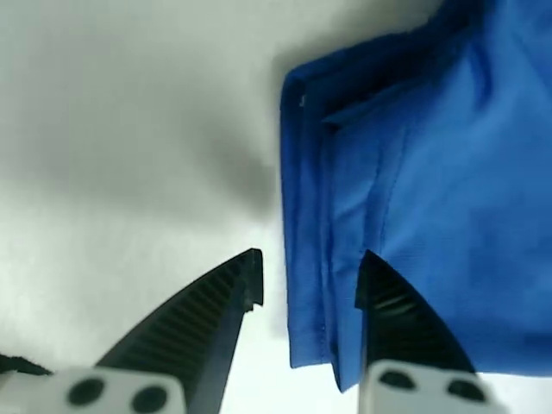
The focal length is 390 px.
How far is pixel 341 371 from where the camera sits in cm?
16.0

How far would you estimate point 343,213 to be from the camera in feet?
0.436

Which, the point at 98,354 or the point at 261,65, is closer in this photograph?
the point at 261,65

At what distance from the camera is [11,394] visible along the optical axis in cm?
15.8

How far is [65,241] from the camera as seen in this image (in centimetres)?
14.0

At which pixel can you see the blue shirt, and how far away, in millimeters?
(431, 191), 130 millimeters

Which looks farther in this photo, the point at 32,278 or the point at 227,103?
the point at 32,278

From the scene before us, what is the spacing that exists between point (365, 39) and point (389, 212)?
0.181ft

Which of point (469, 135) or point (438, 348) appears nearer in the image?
point (438, 348)

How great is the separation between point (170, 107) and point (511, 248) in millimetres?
127

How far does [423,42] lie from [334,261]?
0.076 metres

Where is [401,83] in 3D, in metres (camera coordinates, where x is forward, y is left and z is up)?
(0.117, -0.035, 0.037)

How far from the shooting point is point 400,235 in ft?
0.448

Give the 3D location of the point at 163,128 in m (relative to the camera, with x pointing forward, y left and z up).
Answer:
(0.123, 0.038, 0.025)

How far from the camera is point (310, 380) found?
0.167 metres

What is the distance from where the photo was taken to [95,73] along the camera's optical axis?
11.6cm

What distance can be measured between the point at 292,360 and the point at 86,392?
0.344 ft

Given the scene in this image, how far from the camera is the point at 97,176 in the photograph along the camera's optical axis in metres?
0.129
